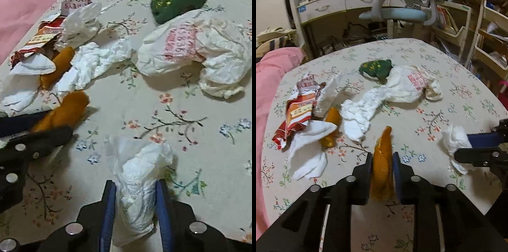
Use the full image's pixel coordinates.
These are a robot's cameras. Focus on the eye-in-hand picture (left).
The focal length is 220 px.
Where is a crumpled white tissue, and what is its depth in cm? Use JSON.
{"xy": [138, 180], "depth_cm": 11.8}
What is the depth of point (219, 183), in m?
0.123
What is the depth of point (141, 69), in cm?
16.4
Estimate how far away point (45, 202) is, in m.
0.152
